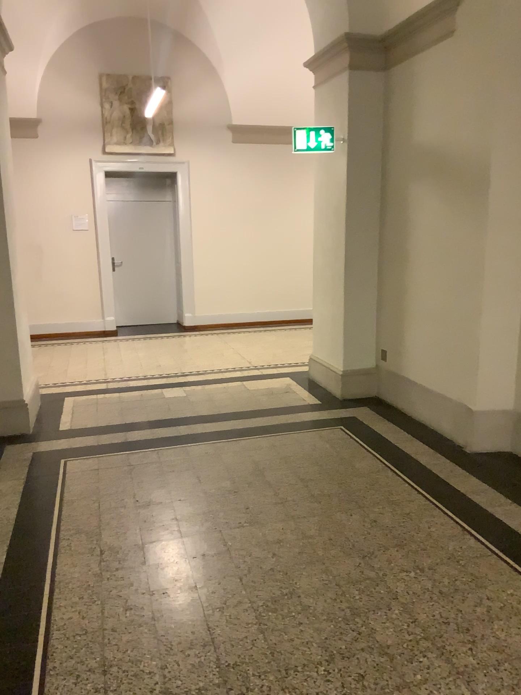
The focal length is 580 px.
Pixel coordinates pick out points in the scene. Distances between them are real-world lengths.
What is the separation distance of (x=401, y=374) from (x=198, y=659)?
3.24 meters

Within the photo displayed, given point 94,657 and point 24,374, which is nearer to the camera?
point 94,657

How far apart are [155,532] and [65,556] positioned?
446mm

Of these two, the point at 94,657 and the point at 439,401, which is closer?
the point at 94,657

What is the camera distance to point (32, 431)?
4387mm

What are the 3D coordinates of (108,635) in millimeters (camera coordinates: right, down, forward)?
(-582, 1139, 2227)

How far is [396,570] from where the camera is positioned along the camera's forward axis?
262 cm

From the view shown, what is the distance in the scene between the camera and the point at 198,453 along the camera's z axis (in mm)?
3998

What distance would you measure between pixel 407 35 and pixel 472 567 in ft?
12.7

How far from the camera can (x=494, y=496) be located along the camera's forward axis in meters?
3.24

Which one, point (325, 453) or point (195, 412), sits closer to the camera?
point (325, 453)

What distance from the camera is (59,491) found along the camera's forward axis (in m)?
3.42

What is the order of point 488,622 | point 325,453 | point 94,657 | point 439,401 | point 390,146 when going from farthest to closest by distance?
point 390,146
point 439,401
point 325,453
point 488,622
point 94,657

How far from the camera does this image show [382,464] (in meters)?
3.78

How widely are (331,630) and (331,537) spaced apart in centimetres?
67

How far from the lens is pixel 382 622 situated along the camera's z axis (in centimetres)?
229

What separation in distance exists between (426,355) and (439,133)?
164 cm

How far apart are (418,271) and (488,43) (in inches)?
63.3

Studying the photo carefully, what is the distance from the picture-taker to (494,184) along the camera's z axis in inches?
141

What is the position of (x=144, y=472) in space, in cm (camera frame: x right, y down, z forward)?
(-74, 84, 368)

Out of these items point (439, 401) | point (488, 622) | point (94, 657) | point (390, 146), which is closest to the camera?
point (94, 657)

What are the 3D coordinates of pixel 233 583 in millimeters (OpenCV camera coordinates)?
(-115, 1073, 2541)

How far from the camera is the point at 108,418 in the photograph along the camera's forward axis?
466 cm
